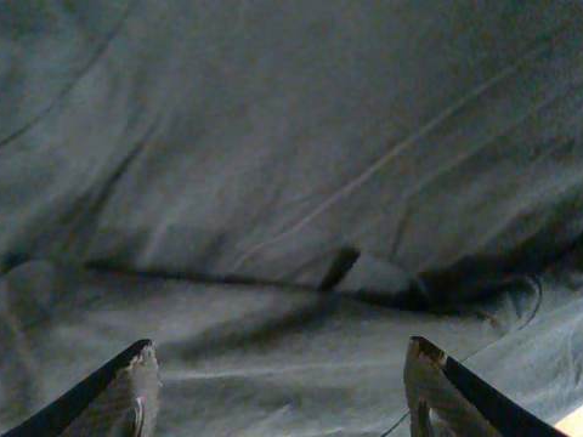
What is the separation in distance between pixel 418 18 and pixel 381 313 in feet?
0.424

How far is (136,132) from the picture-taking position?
0.462 ft

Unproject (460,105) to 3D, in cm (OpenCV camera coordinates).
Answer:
(7.1, -4.8, 16.7)

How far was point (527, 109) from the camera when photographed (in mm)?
175

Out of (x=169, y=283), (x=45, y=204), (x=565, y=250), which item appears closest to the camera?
(x=45, y=204)

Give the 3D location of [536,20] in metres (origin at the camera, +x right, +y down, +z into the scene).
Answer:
(0.101, -0.082, 0.163)

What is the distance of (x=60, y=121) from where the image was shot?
0.439 feet

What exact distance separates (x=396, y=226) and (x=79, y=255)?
13.2cm

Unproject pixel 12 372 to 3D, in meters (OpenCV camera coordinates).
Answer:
(-0.114, 0.063, 0.157)

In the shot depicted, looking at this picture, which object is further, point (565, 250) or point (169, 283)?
point (565, 250)

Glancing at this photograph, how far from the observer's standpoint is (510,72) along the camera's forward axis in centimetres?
16.8

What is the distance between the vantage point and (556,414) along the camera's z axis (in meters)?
0.246

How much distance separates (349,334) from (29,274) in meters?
0.139

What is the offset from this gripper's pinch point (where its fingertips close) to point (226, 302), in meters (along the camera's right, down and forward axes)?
(-0.026, 0.003, 0.075)

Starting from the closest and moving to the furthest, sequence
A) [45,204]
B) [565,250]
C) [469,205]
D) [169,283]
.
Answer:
[45,204] < [169,283] < [469,205] < [565,250]

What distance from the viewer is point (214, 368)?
7.05 inches

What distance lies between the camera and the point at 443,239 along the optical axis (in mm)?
186

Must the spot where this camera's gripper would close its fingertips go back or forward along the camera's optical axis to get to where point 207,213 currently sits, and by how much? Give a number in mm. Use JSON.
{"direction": "forward", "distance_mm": 61}

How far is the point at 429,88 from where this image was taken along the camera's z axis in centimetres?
16.2

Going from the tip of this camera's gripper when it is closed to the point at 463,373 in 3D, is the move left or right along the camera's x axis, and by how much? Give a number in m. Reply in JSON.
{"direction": "right", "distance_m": 0.034}

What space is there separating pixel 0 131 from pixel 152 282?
75 millimetres

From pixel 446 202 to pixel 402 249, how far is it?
2.9 centimetres

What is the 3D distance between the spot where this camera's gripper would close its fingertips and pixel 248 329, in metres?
0.085

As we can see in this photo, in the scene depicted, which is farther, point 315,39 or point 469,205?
point 469,205

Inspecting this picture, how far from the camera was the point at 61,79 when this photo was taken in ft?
0.426

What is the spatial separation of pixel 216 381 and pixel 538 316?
0.563 ft

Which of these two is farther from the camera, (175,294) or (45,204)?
(175,294)
